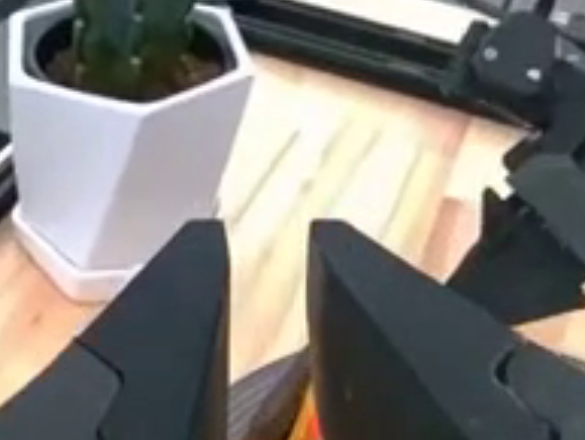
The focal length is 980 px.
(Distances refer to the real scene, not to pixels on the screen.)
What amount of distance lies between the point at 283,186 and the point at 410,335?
60.2 centimetres

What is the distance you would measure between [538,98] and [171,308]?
0.337 metres

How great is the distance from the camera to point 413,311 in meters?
0.085

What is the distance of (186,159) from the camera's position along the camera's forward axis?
52.1cm

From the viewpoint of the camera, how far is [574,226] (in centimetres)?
34.4

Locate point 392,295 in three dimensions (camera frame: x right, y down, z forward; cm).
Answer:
(0.8, 0.6, 8.7)

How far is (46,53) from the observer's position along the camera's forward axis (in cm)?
53.9

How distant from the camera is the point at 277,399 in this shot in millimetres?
477

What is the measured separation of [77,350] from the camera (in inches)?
2.95

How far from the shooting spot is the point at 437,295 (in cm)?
8.8

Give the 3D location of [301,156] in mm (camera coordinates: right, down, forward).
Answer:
(4, -47, 713)

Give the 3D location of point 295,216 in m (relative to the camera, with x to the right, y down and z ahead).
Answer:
(0.000, -0.003, 0.656)

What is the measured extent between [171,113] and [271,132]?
24.3cm

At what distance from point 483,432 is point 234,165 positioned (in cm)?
63.0

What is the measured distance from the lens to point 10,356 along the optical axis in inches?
20.76

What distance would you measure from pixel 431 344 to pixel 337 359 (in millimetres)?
18

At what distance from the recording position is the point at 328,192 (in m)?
0.682
